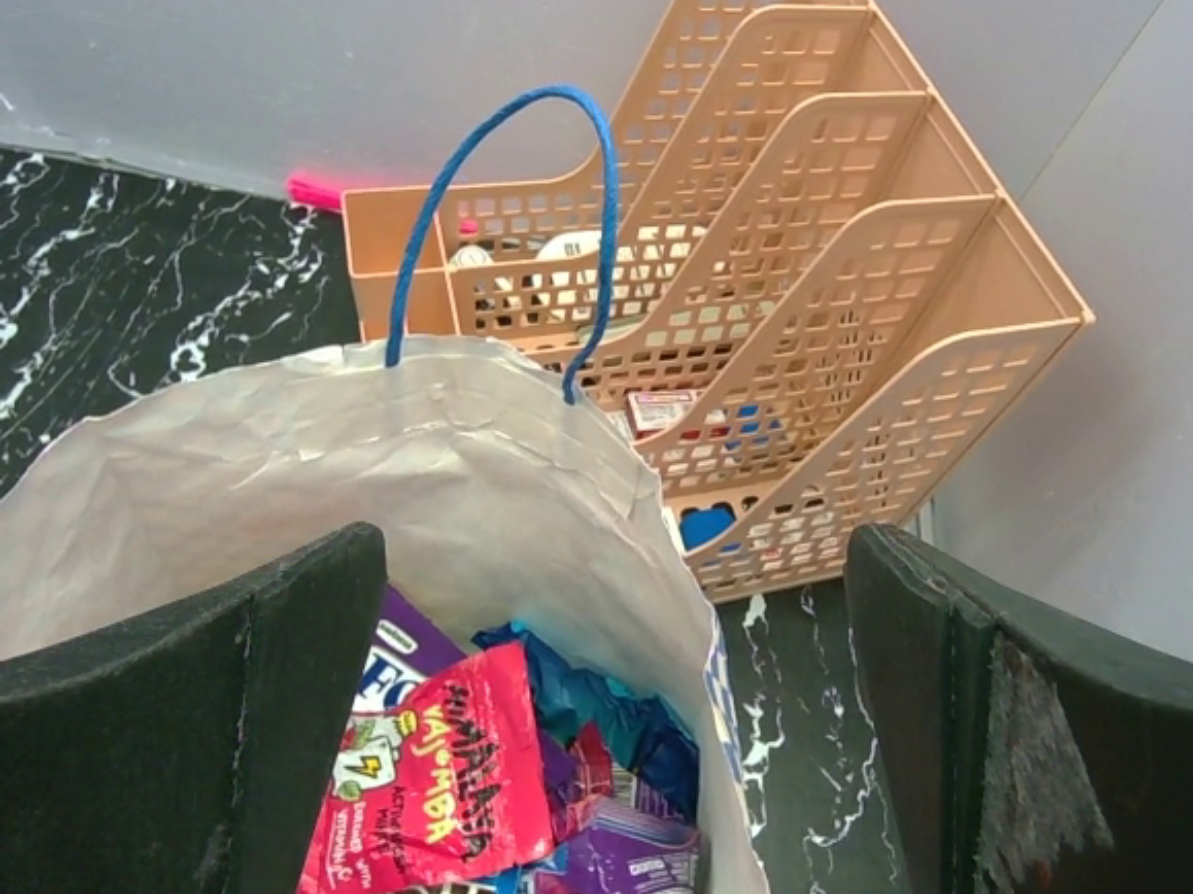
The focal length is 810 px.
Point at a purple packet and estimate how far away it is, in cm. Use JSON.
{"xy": [621, 876], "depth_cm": 29.2}
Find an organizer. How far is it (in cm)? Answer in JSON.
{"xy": [831, 272], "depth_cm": 40.9}
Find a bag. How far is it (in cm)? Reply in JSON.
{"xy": [516, 509], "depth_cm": 37.8}
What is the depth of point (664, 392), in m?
0.602
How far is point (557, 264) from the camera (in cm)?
57.8
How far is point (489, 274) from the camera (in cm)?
56.8
